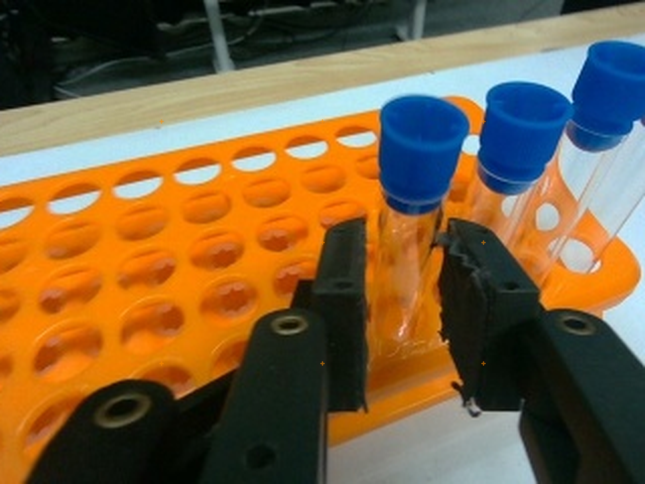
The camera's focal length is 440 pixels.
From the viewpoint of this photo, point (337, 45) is 68.8 inches away.
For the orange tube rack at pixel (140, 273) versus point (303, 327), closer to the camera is point (303, 327).
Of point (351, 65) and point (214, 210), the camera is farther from point (351, 65).
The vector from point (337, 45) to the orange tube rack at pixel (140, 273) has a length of 70.5 inches.
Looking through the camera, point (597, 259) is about 5.4 inches away.
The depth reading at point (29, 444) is 4.5 inches.
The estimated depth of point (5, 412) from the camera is 4.7 inches.
